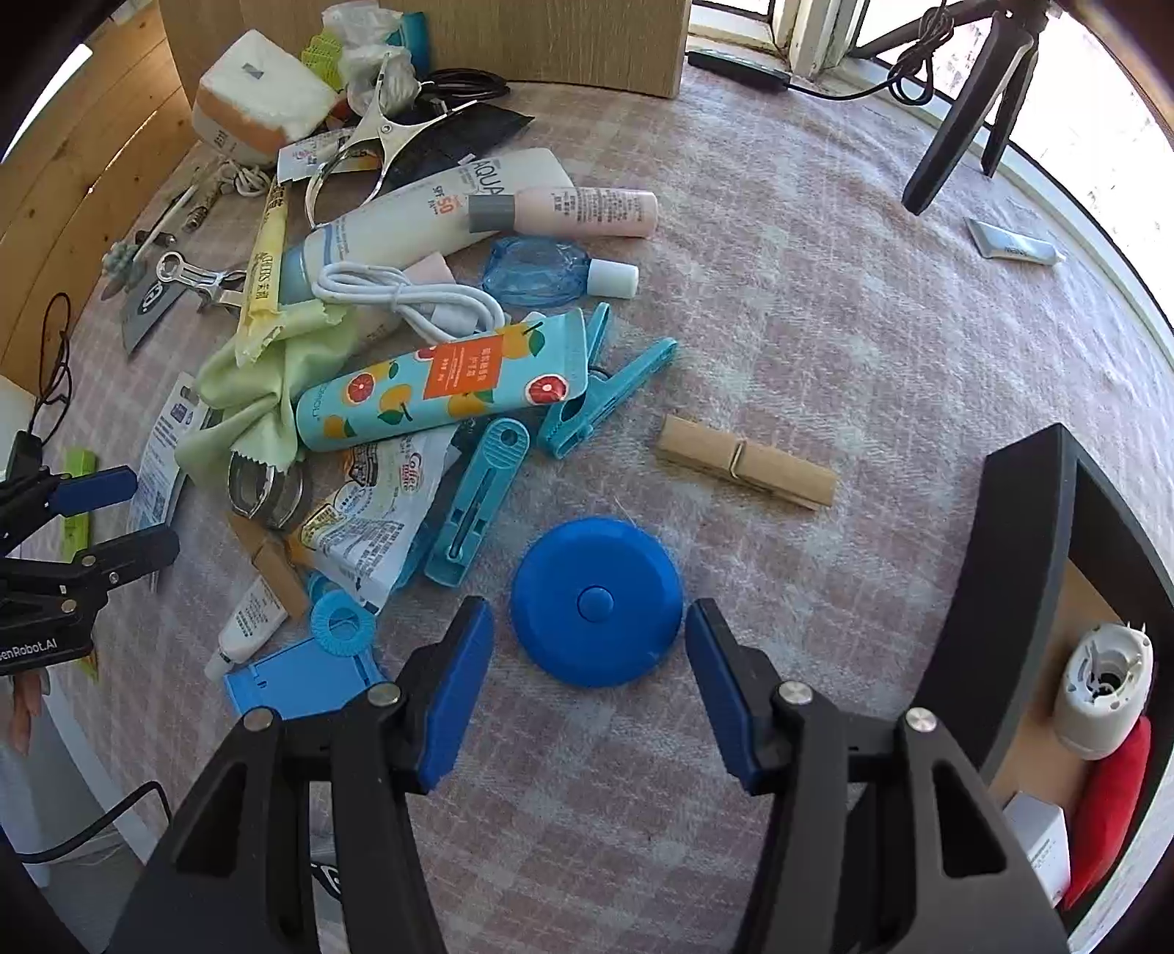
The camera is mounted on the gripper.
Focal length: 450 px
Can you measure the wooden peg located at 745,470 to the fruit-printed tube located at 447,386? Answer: Approx. 9.2 cm
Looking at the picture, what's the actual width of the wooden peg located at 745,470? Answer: Approx. 1.4 cm
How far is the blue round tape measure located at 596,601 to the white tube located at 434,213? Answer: Approx. 15.3 cm
